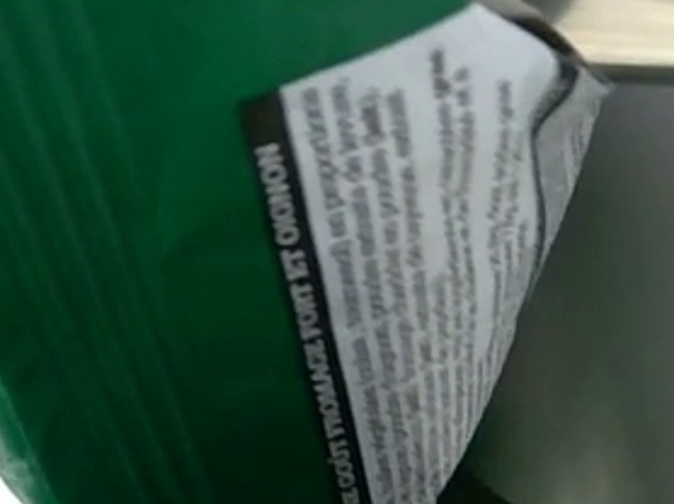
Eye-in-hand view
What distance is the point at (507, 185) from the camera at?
6.4 centimetres

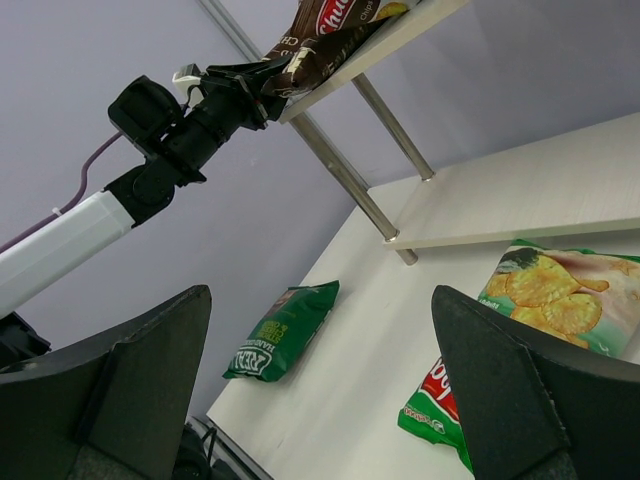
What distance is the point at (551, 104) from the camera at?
65.7 centimetres

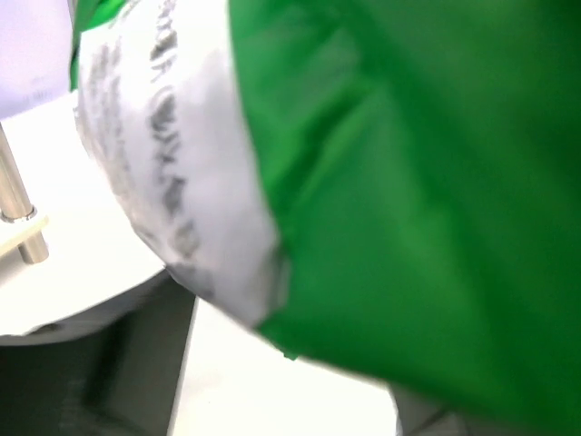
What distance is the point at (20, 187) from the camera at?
33.9 centimetres

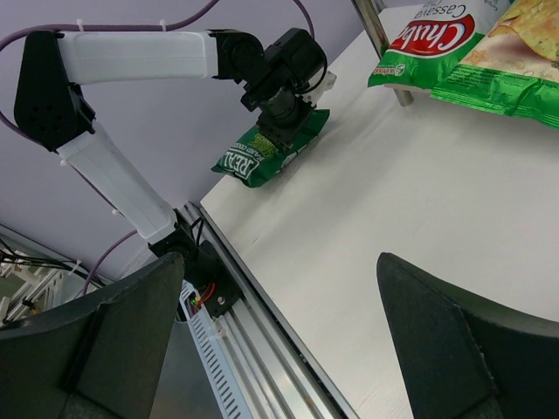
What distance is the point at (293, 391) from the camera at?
42.5 centimetres

